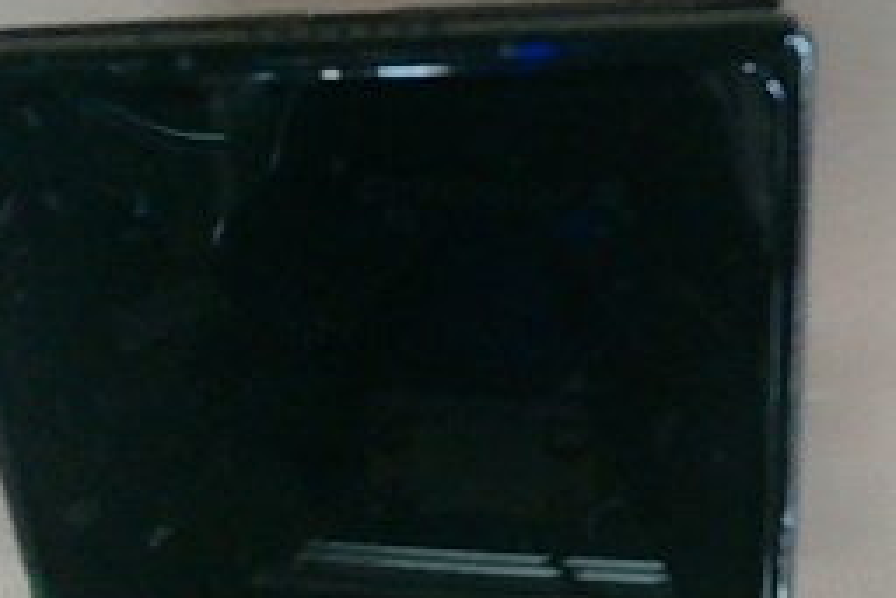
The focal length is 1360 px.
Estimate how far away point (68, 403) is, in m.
0.114
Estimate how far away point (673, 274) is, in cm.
10.6
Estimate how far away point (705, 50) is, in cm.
10.0
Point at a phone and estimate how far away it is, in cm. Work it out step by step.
Pixel: (379, 326)
Edges: (10, 498), (790, 529)
Apparent size = √((790 - 10)² + (529 - 498)²) = 781 px
True size ≈ 6.8 cm
Depth = focal length × true size / apparent size = 1360 × 6.8 / 781 = 11.8 cm
